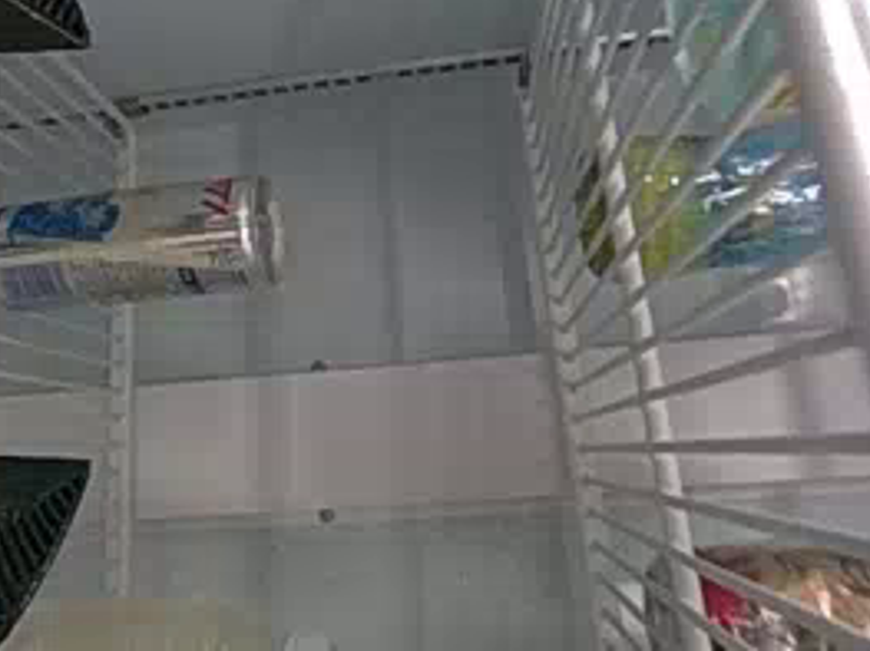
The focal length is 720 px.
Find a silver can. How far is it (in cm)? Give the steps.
Location: (163, 242)
Edges: (126, 192), (137, 300)
Size in pixels = √((137 - 126)² + (300 - 192)²) = 109 px
Actual size ≈ 4.9 cm
Distance = focal length × actual size / size in pixels = 720 × 4.9 / 109 = 32.4 cm
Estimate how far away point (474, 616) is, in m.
0.415
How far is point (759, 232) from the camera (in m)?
0.294
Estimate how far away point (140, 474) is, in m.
0.456
